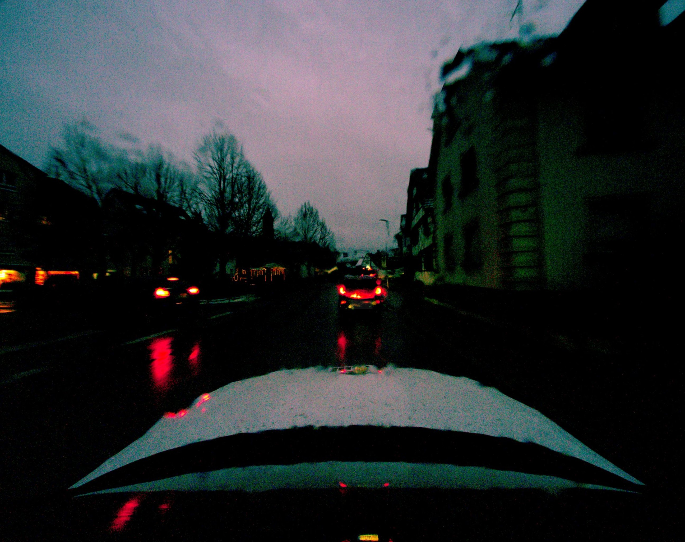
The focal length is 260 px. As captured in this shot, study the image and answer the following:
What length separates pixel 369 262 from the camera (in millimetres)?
53146

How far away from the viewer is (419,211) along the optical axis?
1851 centimetres

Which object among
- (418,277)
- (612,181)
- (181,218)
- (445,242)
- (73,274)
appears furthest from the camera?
(73,274)

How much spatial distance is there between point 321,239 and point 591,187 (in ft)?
106

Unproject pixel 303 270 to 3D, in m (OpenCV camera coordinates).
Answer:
(-11.40, 0.33, 67.07)

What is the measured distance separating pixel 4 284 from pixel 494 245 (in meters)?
36.5

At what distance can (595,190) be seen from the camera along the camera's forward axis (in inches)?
248

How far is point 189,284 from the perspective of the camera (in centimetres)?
821

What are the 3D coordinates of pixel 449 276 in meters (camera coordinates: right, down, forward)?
(4.64, 0.33, 11.67)

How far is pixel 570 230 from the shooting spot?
250 inches

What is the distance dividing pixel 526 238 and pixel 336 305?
5655 millimetres

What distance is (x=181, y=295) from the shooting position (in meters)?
8.00

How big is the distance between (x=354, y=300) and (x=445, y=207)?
647 centimetres

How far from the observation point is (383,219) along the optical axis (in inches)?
928

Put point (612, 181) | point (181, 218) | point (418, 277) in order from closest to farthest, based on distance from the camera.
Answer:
1. point (612, 181)
2. point (181, 218)
3. point (418, 277)

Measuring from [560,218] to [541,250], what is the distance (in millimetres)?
923

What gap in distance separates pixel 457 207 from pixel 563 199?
4204 millimetres

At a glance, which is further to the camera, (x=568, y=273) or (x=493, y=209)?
(x=493, y=209)

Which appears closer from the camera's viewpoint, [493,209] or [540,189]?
[540,189]

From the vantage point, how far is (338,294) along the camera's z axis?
8721mm

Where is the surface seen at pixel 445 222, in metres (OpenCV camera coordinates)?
(4.58, -2.13, 11.90)

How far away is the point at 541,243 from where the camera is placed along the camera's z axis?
6367 mm

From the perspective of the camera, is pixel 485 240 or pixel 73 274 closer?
pixel 485 240
